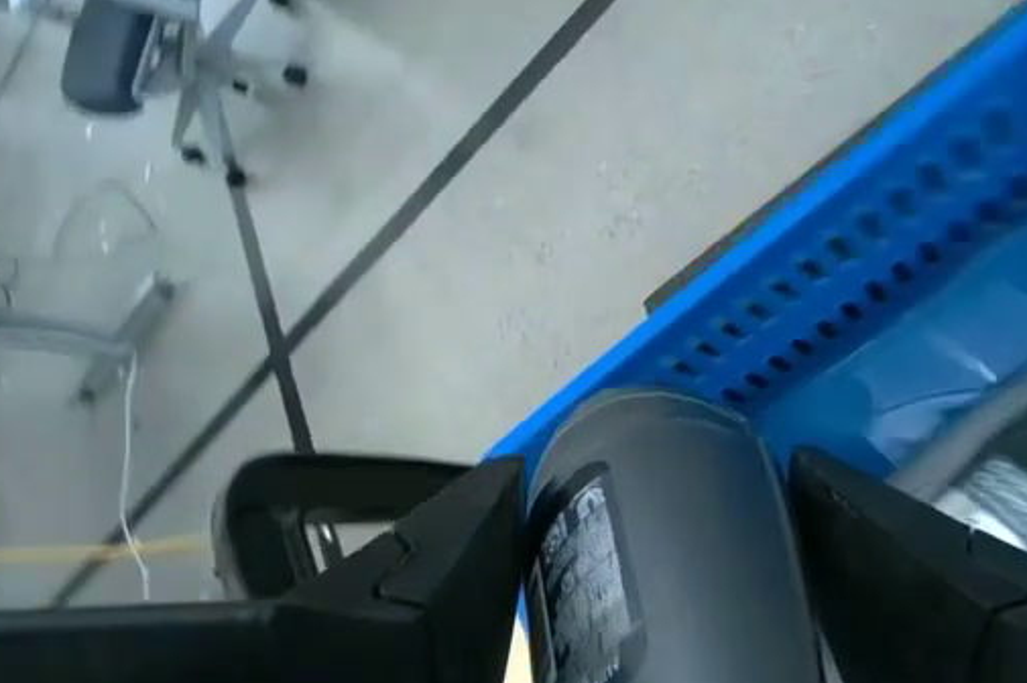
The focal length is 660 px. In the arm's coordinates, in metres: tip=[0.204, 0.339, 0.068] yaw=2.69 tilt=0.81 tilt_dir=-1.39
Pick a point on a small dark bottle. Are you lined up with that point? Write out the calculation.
Small dark bottle: at (651, 531)
Where the gripper would land if it went straight down: (656, 471)
Gap right in the picture ≈ 0.010 m
Gap up in the picture ≈ -0.011 m
Picture right, in the arm's axes = (cos(yaw), sin(yaw)) = (cos(2.69), sin(2.69)) = (-0.900, 0.436)
Picture up, in the arm's axes = (-sin(yaw), cos(yaw)) = (-0.436, -0.900)
Move = gap right * picture right + gap up * picture up = 0.010 * (-0.900, 0.436) + (-0.011) * (-0.436, -0.900) = (-0.004, 0.014) m
New position = tip + move = (0.204, 0.339) + (-0.004, 0.014) = (0.200, 0.353) m
Distance to move = sqrt((-0.004)^2 + 0.014^2) = 0.015 m
Lined up (within 0.02 m)? 0.015 < 0.02, so yes
